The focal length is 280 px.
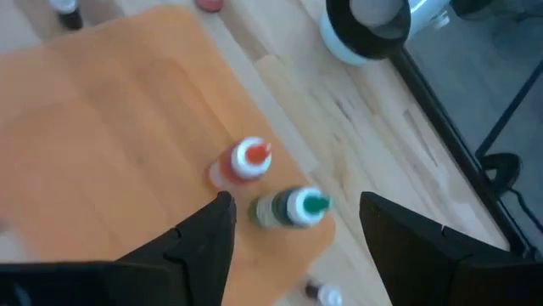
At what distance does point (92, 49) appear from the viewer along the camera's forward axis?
10.48 inches

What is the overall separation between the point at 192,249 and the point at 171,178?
0.721ft

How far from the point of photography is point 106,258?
0.23 meters

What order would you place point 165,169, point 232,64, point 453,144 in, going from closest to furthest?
point 165,169
point 232,64
point 453,144

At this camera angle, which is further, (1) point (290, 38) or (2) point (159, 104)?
(1) point (290, 38)

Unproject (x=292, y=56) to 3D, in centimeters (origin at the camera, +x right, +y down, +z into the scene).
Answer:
(2.6, -13.0, 36.4)

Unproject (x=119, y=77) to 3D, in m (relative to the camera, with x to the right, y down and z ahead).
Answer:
(-0.151, -0.076, 0.270)

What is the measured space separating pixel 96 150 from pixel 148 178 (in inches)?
2.03

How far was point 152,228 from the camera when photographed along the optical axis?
252 mm

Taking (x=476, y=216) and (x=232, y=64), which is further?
(x=476, y=216)

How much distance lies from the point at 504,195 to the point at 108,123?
568 mm

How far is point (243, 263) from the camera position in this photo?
27.8 cm

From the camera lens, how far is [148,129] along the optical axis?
270 mm

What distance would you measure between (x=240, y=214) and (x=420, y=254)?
0.23m

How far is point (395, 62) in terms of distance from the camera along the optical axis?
44.0 cm

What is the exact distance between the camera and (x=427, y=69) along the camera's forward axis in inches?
45.30

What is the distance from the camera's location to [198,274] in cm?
6.6
